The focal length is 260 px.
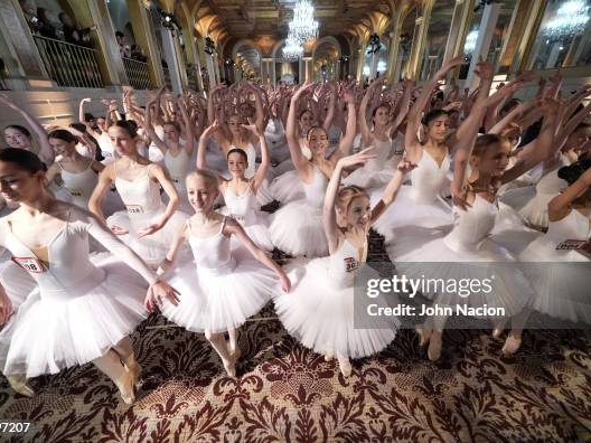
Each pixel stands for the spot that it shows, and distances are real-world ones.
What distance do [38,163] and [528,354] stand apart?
385cm

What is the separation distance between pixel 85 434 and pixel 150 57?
15465 millimetres

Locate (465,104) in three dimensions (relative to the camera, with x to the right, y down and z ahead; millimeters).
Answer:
(3321, -2293, 5132)

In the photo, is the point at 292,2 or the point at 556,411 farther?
the point at 292,2

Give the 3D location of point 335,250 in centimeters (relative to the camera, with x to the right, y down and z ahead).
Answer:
(29, 21, 190)

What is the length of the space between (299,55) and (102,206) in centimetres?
2499

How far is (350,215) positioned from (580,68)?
10.5 m

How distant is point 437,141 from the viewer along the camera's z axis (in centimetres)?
293

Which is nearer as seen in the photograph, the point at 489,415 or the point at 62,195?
the point at 489,415

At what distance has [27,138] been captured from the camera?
3.06 meters

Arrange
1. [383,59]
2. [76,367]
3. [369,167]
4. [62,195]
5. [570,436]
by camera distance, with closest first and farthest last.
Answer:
[570,436] → [76,367] → [62,195] → [369,167] → [383,59]

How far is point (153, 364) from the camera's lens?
7.40 feet

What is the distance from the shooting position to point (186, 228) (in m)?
1.89

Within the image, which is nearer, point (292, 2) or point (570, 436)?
point (570, 436)

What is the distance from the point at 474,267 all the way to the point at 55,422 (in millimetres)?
3391

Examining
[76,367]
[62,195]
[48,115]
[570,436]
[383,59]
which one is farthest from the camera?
[383,59]

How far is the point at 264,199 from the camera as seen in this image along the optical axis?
14.0 ft

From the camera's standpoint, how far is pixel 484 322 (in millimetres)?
2534

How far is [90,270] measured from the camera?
1.77 meters

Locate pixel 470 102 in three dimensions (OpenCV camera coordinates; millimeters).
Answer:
(3439, -2342, 5145)

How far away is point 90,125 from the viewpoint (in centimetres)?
546

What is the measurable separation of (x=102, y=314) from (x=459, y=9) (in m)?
16.8

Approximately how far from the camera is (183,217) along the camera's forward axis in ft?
9.55
